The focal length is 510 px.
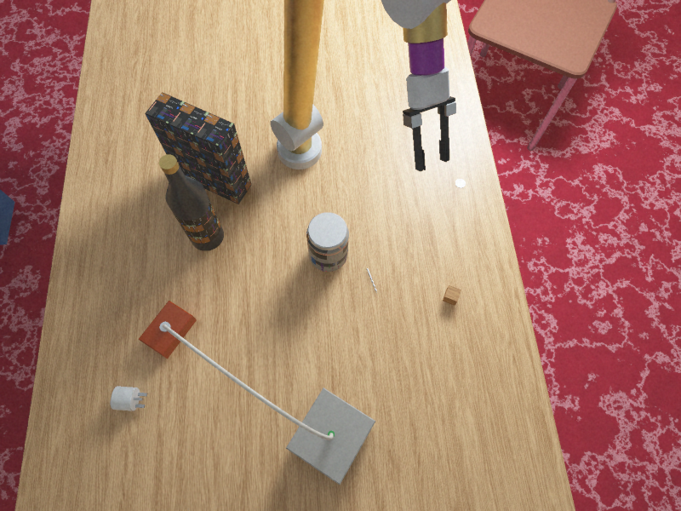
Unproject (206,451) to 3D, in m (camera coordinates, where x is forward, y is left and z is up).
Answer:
(0.987, 0.258, -0.378)

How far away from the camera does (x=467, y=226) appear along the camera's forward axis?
3.881ft

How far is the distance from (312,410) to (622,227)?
1.664 meters

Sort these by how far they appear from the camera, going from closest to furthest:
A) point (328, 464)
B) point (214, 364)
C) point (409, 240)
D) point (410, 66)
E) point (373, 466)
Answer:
point (410, 66) → point (214, 364) → point (328, 464) → point (373, 466) → point (409, 240)

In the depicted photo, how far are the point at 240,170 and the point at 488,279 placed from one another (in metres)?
0.596

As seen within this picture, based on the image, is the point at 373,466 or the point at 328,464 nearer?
the point at 328,464

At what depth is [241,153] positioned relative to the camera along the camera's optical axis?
1.093 metres

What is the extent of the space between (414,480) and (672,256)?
1598 millimetres

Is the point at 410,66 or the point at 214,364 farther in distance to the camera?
the point at 214,364

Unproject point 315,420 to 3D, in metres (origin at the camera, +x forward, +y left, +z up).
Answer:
(0.925, 0.045, -0.297)

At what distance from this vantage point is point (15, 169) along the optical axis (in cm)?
211.7

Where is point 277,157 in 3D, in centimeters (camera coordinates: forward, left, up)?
(125.0, 15.3, 24.0)

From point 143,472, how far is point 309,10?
87.2 cm

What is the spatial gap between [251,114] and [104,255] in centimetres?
49.2

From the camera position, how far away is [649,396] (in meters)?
1.787

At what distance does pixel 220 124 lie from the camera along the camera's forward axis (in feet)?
3.288

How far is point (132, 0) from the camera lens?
144.9cm

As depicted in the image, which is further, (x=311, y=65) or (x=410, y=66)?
(x=311, y=65)

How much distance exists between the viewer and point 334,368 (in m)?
1.052

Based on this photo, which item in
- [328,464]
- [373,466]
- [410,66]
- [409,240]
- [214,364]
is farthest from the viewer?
[409,240]

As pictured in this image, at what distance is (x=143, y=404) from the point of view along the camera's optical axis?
40.17 inches

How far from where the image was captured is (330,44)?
1393 mm

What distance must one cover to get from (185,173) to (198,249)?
0.185 meters
